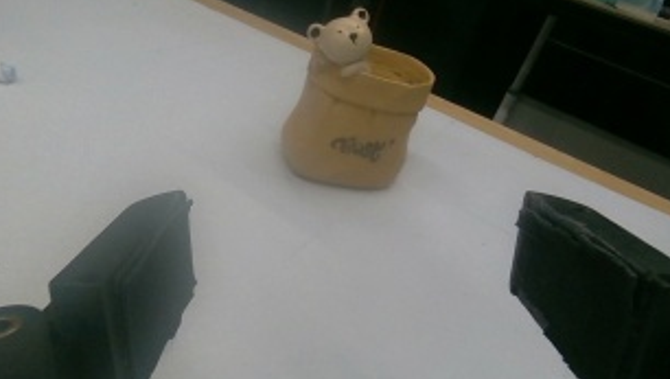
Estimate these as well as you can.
How far into the scene is the spot at pixel (14, 257), counting from the camera? Measure in centimeters. Round it. Leave out the unit.
20
Okay, how far behind the spot at pixel (106, 217) does the spot at pixel (660, 191) sit? Measure in centimeters. Round it. Leave out the unit.
130
what is the distance from camera to the spot at pixel (421, 329) minus the distance to the spot at pixel (95, 292)
Measure in centimeters. Round it. Leave out the unit.
17
which one is more distant the spot at pixel (412, 369) or the spot at pixel (320, 253)
spot at pixel (320, 253)
how far between the spot at pixel (421, 329) and the spot at pixel (660, 191)
Measure in centimeters. Round it. Leave out the unit.
163
